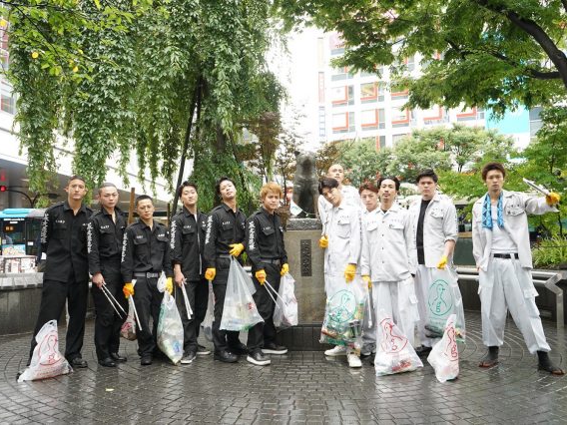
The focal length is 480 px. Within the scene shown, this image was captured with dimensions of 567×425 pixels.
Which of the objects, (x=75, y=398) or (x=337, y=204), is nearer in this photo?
(x=75, y=398)

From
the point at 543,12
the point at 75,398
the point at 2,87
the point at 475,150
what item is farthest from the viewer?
the point at 475,150

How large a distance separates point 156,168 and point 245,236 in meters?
8.10

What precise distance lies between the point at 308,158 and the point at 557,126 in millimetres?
9377

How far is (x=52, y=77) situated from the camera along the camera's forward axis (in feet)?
33.7

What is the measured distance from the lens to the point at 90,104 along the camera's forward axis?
32.9 ft

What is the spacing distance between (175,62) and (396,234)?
7.19 m

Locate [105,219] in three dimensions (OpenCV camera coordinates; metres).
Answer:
(-2.03, 0.09, 5.48)

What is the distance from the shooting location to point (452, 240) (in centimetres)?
537

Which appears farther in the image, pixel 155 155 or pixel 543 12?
pixel 155 155

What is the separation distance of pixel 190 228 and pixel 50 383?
219 cm

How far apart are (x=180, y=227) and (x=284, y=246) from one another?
4.44 feet

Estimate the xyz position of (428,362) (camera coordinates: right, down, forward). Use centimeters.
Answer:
(157, 163, 522)

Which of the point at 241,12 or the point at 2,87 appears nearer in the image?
the point at 241,12

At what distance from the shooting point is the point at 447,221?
5449 millimetres

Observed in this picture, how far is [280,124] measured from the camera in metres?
14.1

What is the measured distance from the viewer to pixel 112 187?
5.58 metres

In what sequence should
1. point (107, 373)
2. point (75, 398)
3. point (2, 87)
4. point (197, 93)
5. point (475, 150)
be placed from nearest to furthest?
point (75, 398) → point (107, 373) → point (197, 93) → point (2, 87) → point (475, 150)

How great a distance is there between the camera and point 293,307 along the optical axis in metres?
5.58

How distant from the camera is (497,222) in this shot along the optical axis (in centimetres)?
509

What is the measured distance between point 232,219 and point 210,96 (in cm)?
652

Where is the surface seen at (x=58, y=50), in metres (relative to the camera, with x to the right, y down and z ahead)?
(-3.36, -2.42, 7.17)

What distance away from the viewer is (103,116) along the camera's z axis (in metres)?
10.1
